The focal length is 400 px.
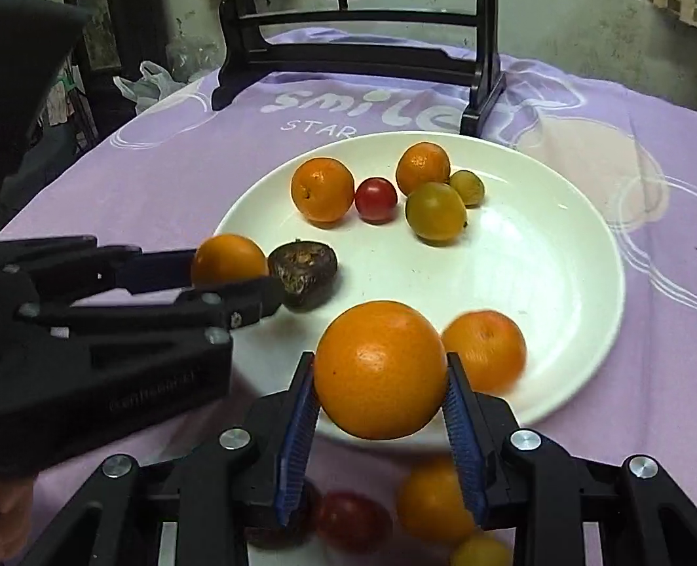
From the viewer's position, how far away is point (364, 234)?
0.28 m

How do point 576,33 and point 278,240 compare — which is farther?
point 576,33

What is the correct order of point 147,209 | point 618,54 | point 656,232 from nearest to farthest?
point 656,232 → point 147,209 → point 618,54

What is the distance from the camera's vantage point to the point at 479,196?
276 millimetres

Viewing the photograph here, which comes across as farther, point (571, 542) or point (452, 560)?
point (452, 560)

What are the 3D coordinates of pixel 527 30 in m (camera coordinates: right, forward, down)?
(0.428, 0.777, -0.618)

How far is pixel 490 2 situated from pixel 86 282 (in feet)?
1.29

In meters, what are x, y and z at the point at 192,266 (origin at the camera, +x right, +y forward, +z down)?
(-0.072, 0.175, -0.007)

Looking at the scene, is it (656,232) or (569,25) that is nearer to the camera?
(656,232)

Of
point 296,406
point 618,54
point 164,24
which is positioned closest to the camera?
point 296,406

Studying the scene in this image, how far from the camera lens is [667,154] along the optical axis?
0.29 m

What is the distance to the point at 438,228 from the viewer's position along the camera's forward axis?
0.25 m

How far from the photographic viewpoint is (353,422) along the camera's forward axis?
0.10 meters

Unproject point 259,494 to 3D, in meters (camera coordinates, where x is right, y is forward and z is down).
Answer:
(-0.017, 0.066, 0.039)

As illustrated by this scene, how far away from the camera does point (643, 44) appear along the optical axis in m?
0.63

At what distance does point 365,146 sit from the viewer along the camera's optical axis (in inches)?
12.50

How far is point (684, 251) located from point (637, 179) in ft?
0.27

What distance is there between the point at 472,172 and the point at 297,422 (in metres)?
0.26

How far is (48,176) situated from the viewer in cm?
144.5

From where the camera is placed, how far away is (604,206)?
261 millimetres

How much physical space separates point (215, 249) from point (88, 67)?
1888 mm

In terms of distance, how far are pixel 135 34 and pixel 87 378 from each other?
1632 millimetres

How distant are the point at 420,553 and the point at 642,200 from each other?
0.29 meters
